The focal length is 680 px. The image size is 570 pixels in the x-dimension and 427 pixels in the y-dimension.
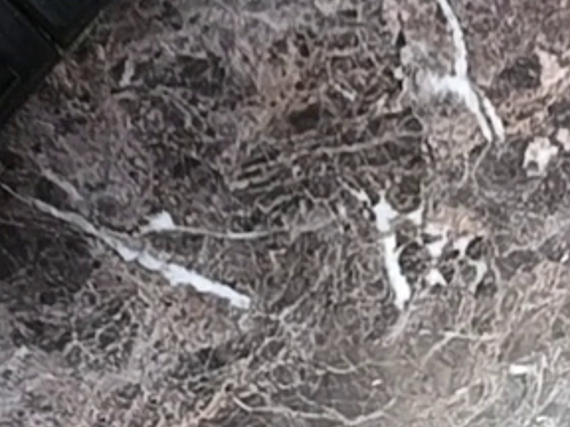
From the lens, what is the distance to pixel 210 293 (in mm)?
236

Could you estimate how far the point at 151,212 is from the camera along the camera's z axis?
23.7 cm

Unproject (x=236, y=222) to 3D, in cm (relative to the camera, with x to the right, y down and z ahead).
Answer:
(-1.7, 0.3, 23.9)

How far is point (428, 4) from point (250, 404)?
0.539ft

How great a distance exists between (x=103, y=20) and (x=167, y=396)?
0.139 m

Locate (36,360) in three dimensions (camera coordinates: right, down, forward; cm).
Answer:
(-8.8, 5.4, 22.9)

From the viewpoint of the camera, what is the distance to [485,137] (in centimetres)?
24.8

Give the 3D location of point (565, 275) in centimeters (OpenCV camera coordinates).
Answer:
(10.6, 2.6, 24.5)

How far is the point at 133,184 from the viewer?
238 mm

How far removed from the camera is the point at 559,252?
0.807 ft

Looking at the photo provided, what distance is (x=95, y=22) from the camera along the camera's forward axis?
0.242m

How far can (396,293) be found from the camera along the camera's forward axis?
240mm

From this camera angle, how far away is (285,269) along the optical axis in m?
0.238

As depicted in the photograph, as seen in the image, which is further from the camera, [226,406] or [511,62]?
[511,62]

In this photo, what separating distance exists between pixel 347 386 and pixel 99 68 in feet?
0.477

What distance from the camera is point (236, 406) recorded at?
232 millimetres

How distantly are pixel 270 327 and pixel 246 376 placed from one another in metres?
0.019

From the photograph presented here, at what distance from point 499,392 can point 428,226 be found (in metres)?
0.068

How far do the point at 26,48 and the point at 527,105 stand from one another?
0.605ft
